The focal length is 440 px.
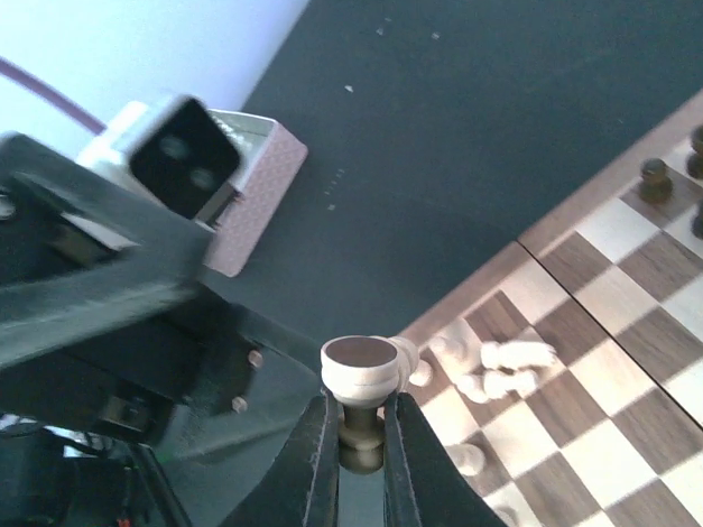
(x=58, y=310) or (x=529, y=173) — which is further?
(x=529, y=173)

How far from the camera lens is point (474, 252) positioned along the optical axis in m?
0.327

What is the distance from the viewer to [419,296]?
339 mm

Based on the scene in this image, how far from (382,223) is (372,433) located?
0.310m

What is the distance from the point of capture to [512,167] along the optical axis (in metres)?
0.336

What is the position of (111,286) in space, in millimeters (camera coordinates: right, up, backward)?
(-50, -5, -91)

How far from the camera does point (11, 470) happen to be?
1.116ft

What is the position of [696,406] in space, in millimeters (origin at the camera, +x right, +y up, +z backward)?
(160, -66, -203)

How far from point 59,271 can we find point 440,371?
22.2 centimetres

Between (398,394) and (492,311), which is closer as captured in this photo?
(398,394)

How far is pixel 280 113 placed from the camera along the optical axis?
559 millimetres

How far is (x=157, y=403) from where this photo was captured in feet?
0.573

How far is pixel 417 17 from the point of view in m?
0.477

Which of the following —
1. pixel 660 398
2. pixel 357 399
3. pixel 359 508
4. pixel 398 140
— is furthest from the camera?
pixel 398 140

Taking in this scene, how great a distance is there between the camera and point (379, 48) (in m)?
0.493

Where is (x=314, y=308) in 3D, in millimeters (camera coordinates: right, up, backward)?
(-33, -41, -398)

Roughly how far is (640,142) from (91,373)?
1.007 feet

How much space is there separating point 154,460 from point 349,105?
42.4 centimetres

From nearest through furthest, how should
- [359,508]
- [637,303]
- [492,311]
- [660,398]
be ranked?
1. [660,398]
2. [637,303]
3. [492,311]
4. [359,508]

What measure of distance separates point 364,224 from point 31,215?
0.303 m

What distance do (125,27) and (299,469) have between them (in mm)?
666

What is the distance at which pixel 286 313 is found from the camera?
0.416m

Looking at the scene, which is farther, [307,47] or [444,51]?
[307,47]
